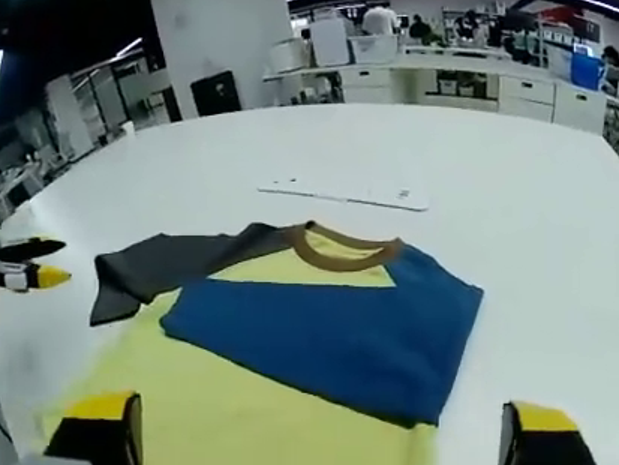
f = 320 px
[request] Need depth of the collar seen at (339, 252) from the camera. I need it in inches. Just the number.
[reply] 14.6
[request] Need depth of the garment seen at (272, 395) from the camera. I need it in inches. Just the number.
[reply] 9.2
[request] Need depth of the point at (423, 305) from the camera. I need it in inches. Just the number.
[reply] 11.1
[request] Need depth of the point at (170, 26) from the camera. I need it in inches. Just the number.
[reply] 95.2
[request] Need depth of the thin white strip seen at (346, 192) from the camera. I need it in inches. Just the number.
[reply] 19.5
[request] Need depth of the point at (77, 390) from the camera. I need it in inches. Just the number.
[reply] 10.1
